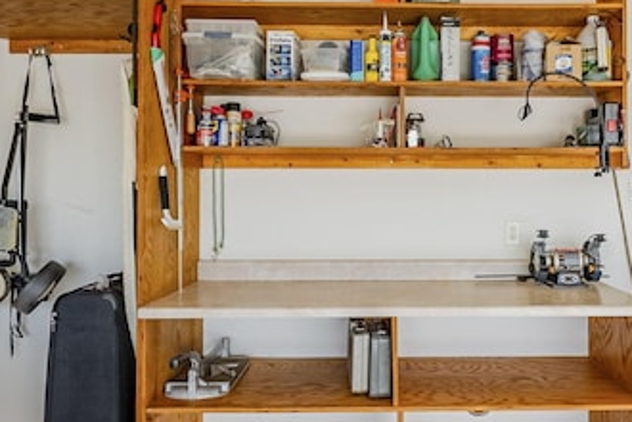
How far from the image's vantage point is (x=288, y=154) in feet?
8.00

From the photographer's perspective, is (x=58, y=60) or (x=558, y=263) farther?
(x=58, y=60)

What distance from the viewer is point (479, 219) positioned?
8.07 feet

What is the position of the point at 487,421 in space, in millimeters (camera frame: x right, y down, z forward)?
(781, 945, 2455)

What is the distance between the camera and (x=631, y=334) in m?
1.89

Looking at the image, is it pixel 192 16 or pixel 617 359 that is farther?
pixel 192 16

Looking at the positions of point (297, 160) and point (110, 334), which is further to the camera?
point (297, 160)

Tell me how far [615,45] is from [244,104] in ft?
5.28

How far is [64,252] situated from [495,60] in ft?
6.78

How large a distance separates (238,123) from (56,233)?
3.25ft

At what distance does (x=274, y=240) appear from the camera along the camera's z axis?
2573 millimetres

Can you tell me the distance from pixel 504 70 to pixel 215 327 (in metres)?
1.68

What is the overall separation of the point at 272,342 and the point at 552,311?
1.27 meters

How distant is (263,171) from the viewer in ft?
8.42

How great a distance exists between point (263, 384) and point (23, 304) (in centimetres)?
106

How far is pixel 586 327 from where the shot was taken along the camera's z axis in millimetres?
2367

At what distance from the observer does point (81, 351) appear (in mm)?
2066

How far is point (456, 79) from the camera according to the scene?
2.19 meters

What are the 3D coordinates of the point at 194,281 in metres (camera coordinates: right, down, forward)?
(-0.51, 0.30, 2.56)

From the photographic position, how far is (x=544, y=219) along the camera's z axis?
95.4 inches

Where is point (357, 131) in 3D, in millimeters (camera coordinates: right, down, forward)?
(198, -358, 2508)
